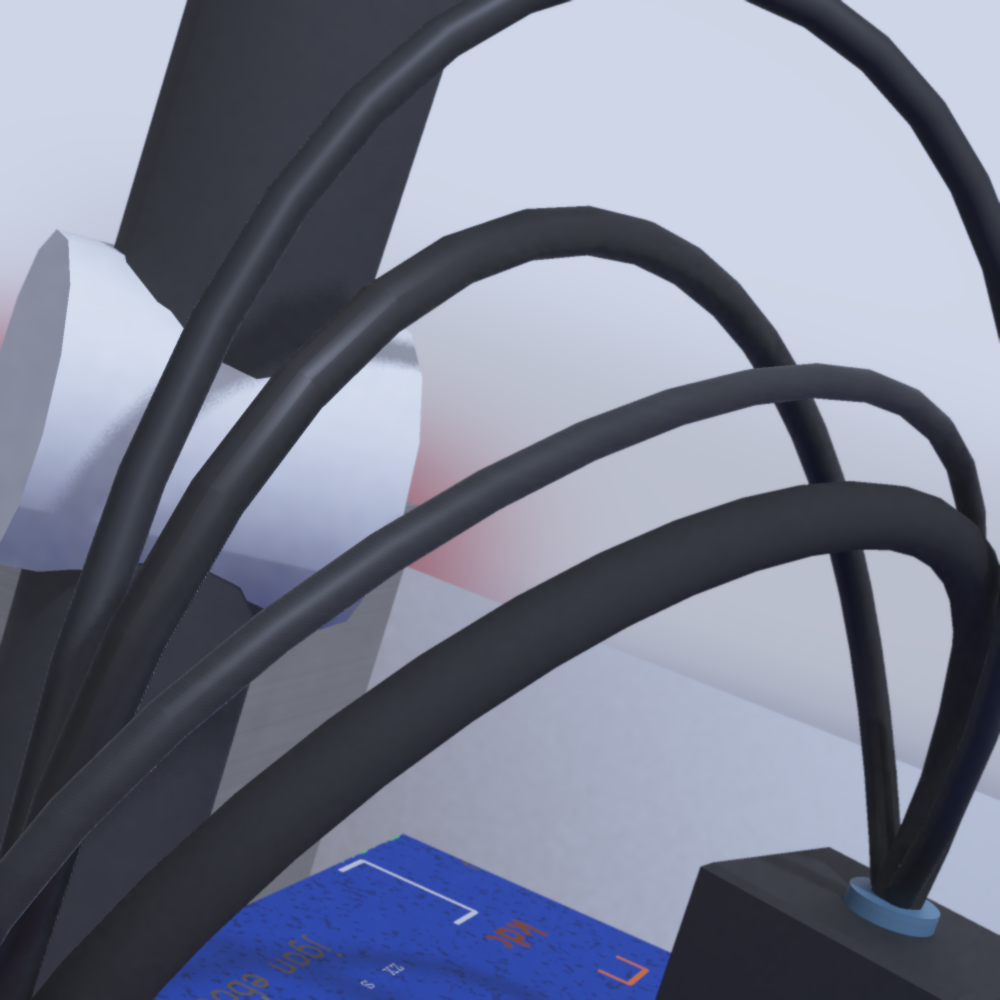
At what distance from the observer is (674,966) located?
21.20 inches

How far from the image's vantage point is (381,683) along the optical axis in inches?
12.77

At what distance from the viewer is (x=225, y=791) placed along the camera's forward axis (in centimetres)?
189.6

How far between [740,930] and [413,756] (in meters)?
0.230

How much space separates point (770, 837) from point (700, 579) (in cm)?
343.5

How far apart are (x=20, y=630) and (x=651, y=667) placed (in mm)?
4372

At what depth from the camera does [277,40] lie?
0.419 meters

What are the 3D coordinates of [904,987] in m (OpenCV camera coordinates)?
(0.097, 0.117, 0.498)

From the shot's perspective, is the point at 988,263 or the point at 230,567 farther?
the point at 230,567

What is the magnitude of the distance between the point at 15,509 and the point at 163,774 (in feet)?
0.232

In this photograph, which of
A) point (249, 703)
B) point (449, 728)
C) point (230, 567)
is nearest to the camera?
point (449, 728)

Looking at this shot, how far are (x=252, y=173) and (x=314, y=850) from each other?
1782 millimetres

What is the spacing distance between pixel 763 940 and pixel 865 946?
2.8 centimetres

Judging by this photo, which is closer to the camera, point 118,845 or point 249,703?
point 118,845

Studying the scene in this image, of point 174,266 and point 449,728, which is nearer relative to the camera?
point 449,728

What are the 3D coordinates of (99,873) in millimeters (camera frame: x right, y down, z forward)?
(-88, 82, 455)

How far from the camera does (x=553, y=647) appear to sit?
13.21 inches

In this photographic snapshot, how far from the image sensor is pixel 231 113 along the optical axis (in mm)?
424

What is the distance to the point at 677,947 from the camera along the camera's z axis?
538 mm

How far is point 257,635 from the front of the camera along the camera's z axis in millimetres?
271

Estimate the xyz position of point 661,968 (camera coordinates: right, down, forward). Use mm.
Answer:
(61, 177, 783)

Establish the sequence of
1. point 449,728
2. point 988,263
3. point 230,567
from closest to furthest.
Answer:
point 449,728
point 988,263
point 230,567

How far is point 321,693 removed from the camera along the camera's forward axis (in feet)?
6.636
